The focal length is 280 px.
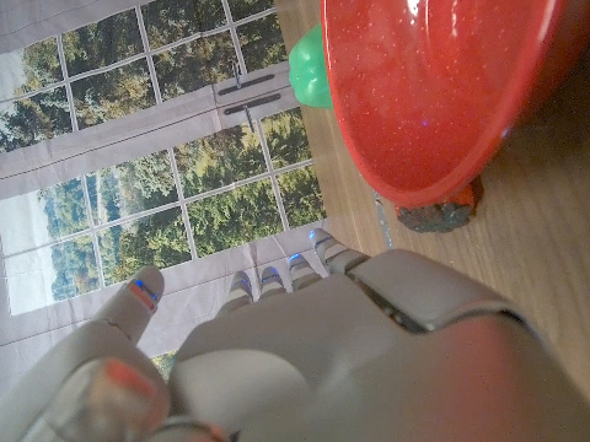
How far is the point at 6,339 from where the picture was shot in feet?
1.561

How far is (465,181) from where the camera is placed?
10.5 cm

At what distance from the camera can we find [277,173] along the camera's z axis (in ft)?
1.885

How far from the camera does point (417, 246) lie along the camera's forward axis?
0.251 meters

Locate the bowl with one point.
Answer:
[438,100]

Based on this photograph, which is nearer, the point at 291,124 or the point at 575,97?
the point at 575,97

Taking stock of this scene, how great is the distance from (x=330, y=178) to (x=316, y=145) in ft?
0.264

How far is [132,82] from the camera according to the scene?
1.900 ft

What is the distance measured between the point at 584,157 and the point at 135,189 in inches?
24.34

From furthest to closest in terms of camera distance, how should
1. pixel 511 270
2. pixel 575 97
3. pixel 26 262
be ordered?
1. pixel 26 262
2. pixel 511 270
3. pixel 575 97

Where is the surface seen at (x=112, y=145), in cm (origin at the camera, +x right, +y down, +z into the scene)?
(-39.9, -15.2, 55.5)

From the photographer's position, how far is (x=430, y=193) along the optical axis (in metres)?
0.125

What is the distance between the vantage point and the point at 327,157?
46.9 cm

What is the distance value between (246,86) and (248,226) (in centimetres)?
28.0

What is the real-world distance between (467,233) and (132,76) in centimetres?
68.7

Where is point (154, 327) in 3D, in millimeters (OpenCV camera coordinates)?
(-280, 194, 509)

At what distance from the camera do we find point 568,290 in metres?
0.135

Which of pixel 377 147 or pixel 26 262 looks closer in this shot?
pixel 377 147
